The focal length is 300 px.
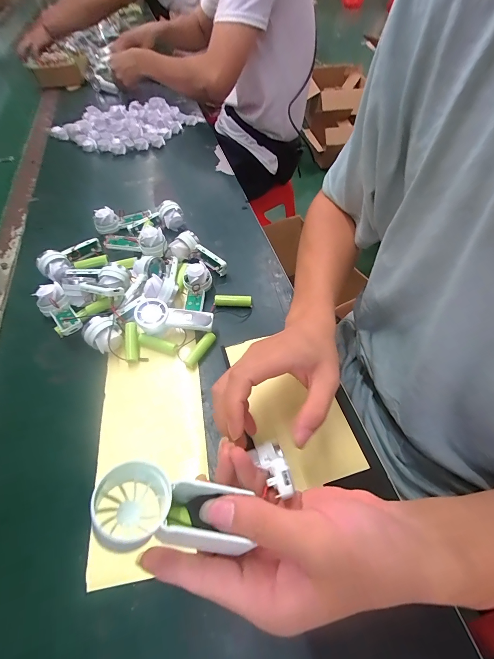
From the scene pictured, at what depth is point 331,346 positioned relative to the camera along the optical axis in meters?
0.279

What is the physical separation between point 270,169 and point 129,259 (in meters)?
0.680

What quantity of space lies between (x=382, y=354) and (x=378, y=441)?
0.127 m

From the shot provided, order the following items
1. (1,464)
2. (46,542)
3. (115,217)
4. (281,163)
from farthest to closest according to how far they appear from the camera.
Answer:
1. (281,163)
2. (115,217)
3. (1,464)
4. (46,542)

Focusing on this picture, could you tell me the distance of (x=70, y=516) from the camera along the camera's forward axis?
28.4cm

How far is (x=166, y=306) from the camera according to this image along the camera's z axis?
382mm

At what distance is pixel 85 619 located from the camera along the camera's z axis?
0.799 ft

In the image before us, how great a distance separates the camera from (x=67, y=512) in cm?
28.6

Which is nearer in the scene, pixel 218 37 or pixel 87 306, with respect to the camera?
pixel 87 306

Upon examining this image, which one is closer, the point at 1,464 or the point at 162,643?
the point at 162,643

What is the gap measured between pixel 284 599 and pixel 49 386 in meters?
0.324

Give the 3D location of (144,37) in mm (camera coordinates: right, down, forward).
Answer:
(-261, -741, 775)

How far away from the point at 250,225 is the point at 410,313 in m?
0.318

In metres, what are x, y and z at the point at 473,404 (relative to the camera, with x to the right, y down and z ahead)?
(0.207, 0.069, 0.279)

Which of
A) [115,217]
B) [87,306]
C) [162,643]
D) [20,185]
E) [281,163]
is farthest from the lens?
[281,163]

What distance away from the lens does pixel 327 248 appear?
350 millimetres

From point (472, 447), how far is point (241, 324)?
285 millimetres

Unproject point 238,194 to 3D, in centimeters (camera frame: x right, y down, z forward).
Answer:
(-1.6, -25.7, 58.0)

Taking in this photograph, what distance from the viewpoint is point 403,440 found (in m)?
0.380

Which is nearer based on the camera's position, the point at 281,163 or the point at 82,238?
the point at 82,238

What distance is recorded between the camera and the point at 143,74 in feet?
2.556

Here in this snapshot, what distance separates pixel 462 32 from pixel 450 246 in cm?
12.7

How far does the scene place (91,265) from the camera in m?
0.451
